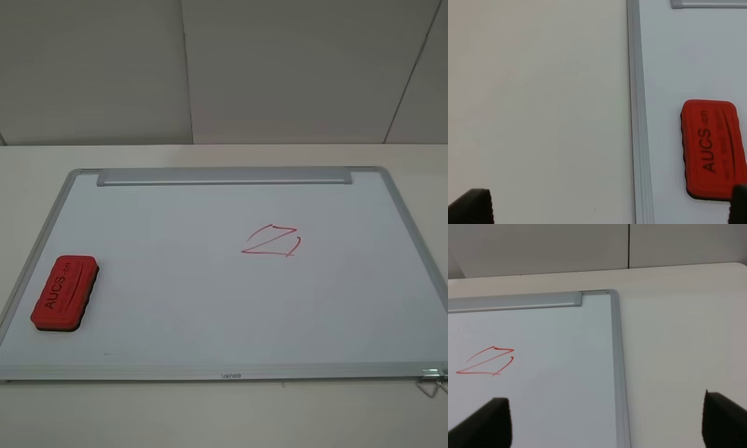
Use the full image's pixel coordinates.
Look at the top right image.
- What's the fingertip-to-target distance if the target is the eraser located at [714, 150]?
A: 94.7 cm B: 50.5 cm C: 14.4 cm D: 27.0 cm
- D
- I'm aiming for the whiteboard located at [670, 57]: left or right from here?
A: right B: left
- A
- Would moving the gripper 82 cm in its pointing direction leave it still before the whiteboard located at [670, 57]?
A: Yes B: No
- B
